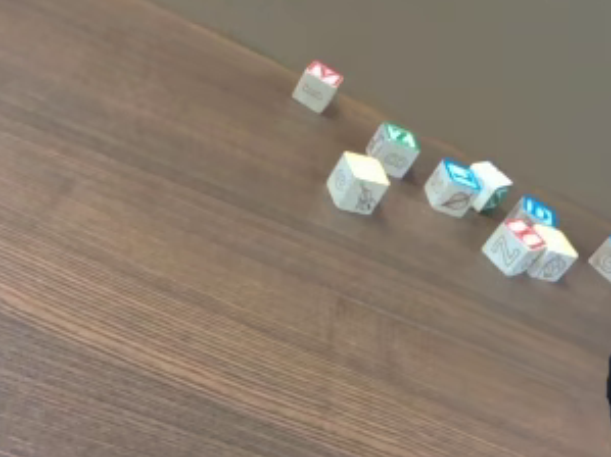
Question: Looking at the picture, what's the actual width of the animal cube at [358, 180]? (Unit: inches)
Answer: 1.4 in

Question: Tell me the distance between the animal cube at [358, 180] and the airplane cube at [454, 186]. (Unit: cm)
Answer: 10.3 cm

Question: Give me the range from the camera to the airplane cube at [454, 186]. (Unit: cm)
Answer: 52.2 cm

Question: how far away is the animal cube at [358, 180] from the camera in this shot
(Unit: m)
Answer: 0.458 m

